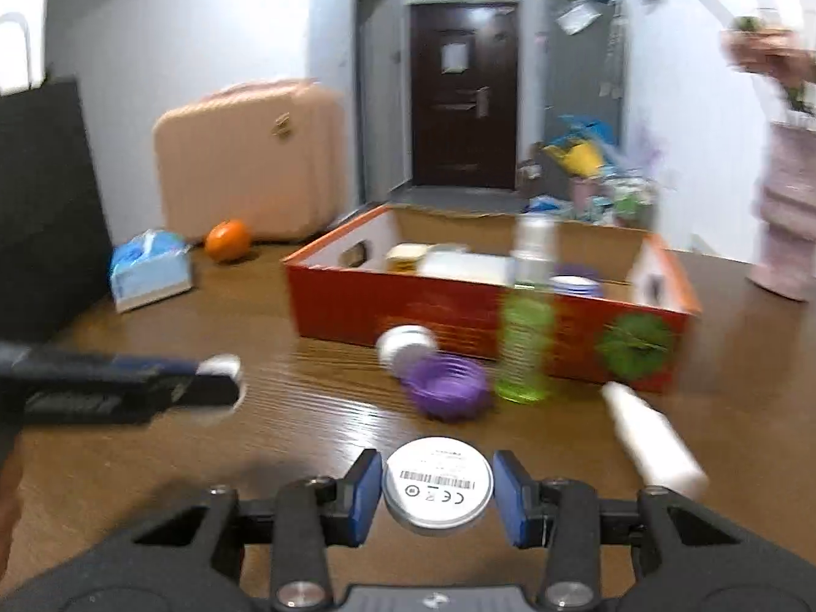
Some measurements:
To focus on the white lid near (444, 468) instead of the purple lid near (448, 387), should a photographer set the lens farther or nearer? Nearer
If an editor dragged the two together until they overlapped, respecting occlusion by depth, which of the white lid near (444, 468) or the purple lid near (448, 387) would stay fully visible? The white lid
